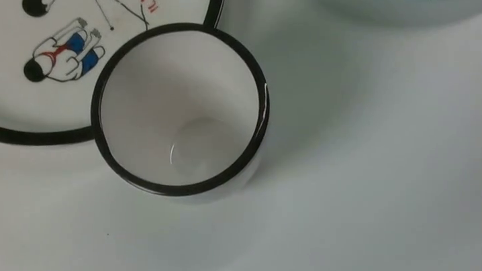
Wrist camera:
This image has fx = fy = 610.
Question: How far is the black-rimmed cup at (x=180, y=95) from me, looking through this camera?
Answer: 0.304 metres.

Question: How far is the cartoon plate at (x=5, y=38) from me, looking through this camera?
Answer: 0.348 metres.

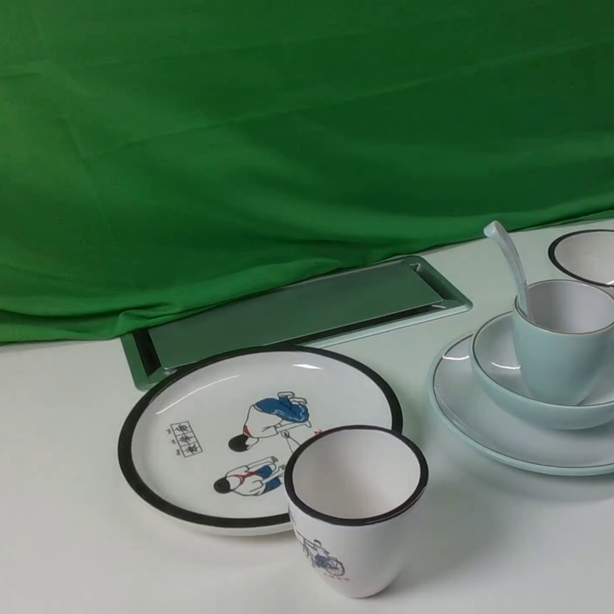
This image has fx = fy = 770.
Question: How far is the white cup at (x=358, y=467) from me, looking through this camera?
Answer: 0.449 metres.

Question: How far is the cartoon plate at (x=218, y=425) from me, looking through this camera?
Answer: 0.558 metres.

